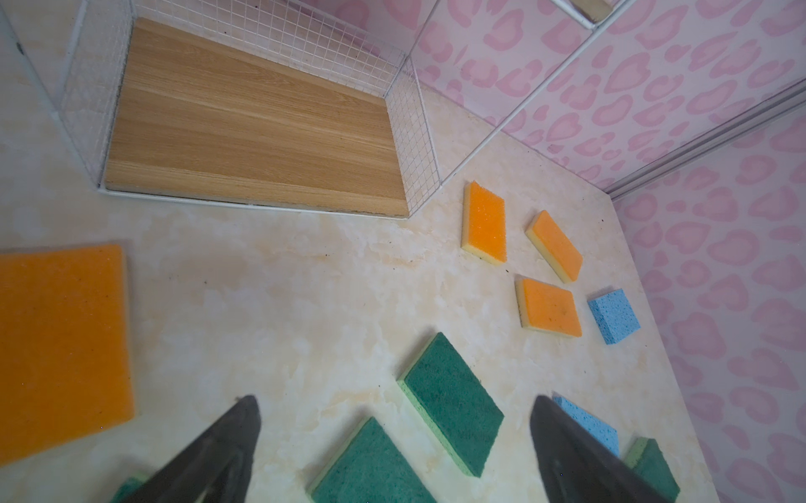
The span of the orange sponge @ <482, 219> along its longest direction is 5 inches.
